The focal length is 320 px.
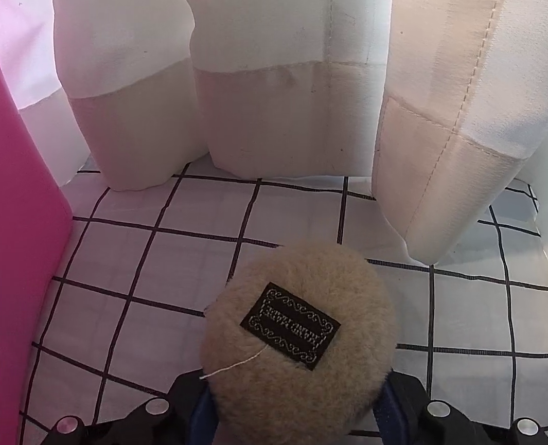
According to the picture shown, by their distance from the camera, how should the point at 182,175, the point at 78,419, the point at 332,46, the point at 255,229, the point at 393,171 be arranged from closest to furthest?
the point at 78,419 < the point at 332,46 < the point at 393,171 < the point at 255,229 < the point at 182,175

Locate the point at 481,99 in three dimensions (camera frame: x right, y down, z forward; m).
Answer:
(0.063, -0.042, 0.078)

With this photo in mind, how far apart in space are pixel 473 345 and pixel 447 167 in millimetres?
83

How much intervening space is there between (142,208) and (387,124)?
134 mm

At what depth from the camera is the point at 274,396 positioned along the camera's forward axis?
0.269 ft

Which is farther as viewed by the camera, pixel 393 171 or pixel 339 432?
pixel 393 171

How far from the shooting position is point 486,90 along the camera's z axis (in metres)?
0.076

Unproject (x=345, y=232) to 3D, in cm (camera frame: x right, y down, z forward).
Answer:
(3.5, 0.5, 15.4)

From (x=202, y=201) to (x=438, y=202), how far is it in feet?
0.387

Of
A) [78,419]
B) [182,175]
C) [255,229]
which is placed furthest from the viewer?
[182,175]

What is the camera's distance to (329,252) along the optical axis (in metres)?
0.103

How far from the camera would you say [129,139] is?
149 mm

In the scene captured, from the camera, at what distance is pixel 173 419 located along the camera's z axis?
71 millimetres

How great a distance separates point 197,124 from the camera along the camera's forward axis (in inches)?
6.40

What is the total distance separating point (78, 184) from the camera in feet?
0.608

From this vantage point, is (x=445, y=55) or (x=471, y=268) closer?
(x=445, y=55)

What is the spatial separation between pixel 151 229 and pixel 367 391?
13.0cm

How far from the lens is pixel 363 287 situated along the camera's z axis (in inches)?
3.76

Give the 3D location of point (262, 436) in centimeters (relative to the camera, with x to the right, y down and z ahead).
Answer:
(-0.5, 6.5, 8.1)

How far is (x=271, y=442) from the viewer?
0.265 feet

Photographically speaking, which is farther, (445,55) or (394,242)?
(394,242)

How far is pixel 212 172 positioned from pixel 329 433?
0.148m

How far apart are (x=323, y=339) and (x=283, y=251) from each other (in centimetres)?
3.2
